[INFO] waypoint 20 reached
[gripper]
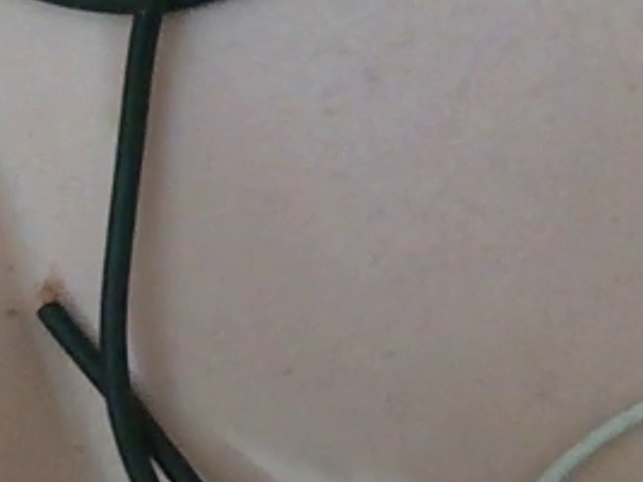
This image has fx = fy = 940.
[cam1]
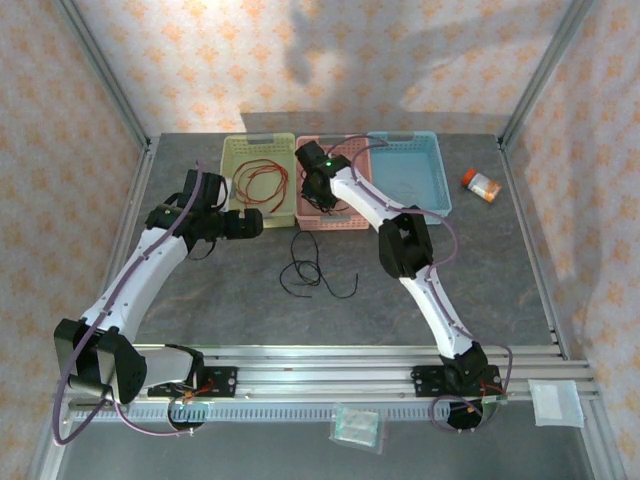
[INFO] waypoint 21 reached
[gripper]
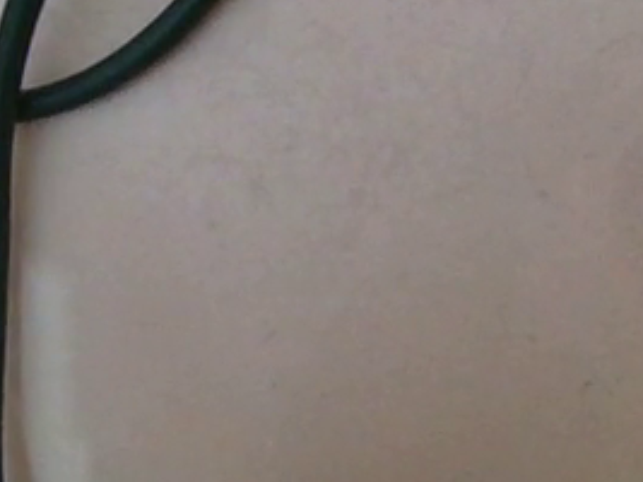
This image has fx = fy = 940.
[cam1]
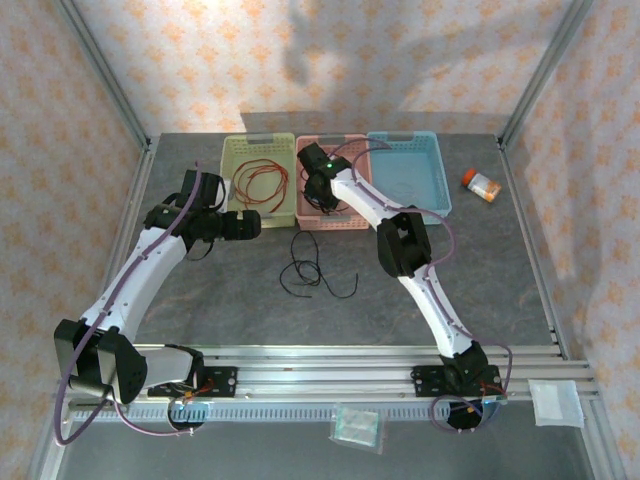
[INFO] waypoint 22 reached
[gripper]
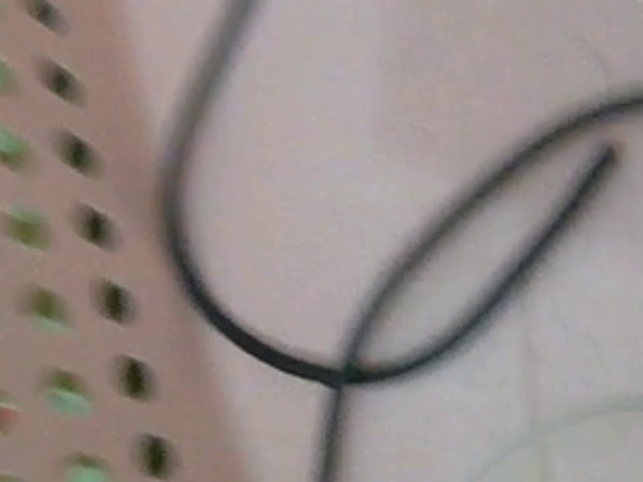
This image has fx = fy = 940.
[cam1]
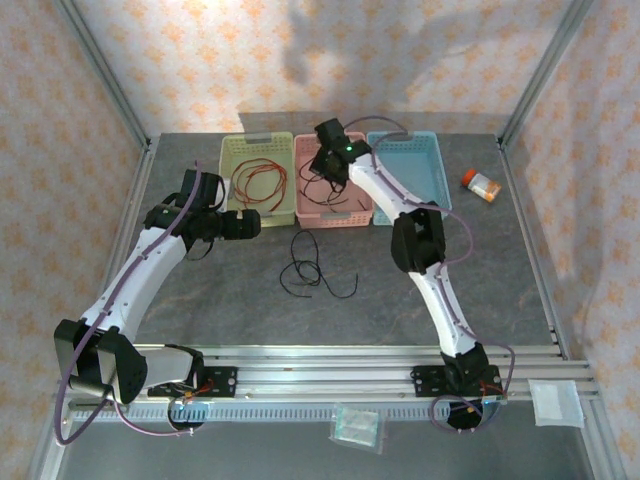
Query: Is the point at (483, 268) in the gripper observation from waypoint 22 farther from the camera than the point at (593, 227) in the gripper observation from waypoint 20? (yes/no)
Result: yes
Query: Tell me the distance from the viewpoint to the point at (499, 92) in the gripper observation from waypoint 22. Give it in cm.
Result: 15.9 centimeters
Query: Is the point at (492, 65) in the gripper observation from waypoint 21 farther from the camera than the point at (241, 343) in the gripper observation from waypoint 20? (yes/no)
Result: no
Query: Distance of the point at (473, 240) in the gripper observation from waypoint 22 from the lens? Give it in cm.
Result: 16.1 centimeters
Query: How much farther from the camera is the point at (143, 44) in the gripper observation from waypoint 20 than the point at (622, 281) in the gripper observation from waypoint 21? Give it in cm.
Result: 3.0 centimeters
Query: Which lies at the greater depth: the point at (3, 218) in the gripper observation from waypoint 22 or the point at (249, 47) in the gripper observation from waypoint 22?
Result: the point at (249, 47) in the gripper observation from waypoint 22
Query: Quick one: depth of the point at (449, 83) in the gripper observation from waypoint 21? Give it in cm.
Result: 8.5 centimeters
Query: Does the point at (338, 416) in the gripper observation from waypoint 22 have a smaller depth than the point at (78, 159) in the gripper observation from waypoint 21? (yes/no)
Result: no
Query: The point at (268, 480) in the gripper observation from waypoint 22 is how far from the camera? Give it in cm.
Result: 18.2 centimeters
